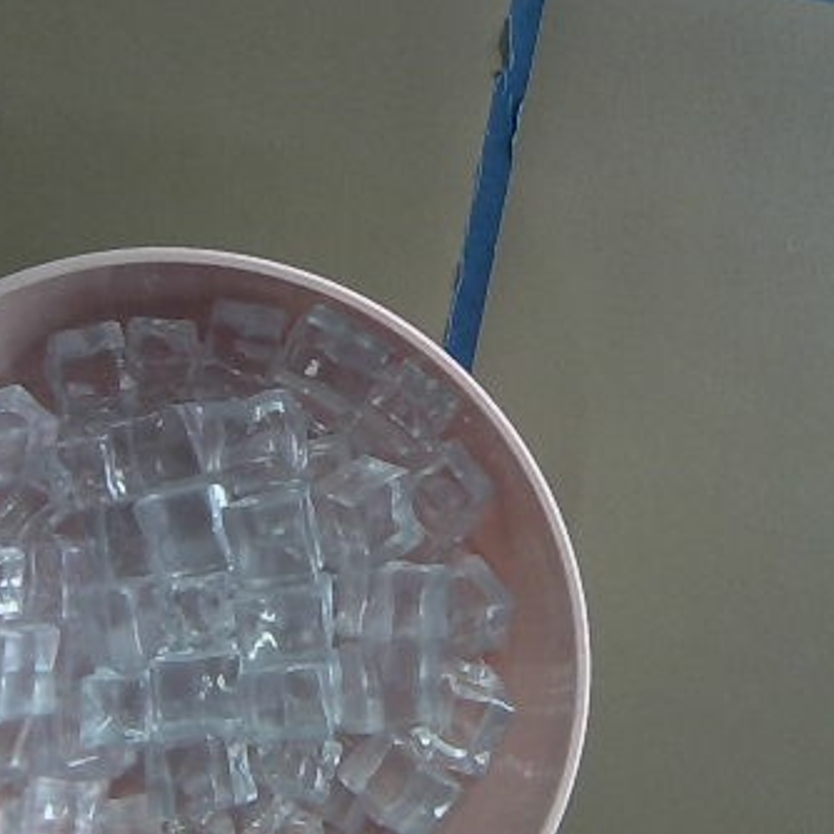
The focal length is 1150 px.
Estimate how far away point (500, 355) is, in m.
0.371
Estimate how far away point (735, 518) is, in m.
0.374
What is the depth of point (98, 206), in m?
0.369
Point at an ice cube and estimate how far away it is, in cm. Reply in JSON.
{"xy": [398, 785], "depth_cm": 32.9}
